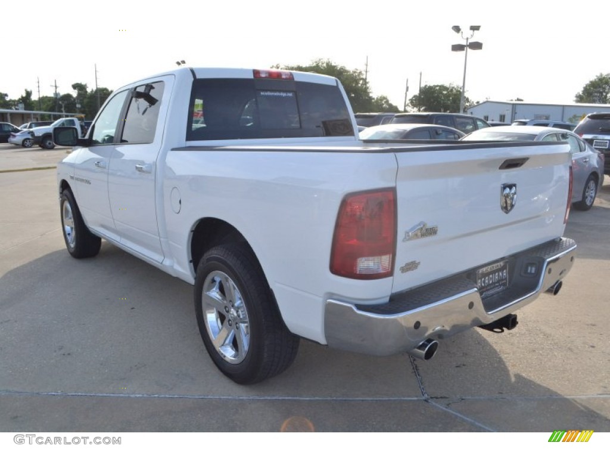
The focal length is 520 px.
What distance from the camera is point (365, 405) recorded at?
3057mm

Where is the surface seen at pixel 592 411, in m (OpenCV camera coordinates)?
(1.64, 1.04, 2.97)

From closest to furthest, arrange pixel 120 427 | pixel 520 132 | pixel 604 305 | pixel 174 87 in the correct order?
pixel 120 427
pixel 174 87
pixel 604 305
pixel 520 132

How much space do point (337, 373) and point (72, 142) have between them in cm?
368

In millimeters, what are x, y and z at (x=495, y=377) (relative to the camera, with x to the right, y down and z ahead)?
(1241, 966, 3379)

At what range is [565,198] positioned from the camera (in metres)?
3.57

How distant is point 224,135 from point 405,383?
2226mm

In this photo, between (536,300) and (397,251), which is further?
(536,300)

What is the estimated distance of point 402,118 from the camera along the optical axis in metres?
14.5

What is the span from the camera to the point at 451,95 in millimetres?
67688

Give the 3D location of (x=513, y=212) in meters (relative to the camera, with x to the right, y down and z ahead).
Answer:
(1.23, -0.10, 3.06)

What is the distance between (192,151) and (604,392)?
300cm

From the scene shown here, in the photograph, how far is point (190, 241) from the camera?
3.57 m

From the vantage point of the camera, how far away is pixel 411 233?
247 centimetres

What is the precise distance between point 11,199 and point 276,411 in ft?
33.0

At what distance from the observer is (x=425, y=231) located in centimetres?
254

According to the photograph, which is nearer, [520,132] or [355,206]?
[355,206]

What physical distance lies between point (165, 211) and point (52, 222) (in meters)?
5.62

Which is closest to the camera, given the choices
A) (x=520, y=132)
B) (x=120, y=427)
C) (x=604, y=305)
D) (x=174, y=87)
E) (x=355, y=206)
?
(x=355, y=206)

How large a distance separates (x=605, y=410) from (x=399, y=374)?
1196 millimetres

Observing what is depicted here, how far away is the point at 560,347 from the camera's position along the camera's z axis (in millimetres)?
3812

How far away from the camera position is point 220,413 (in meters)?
2.96
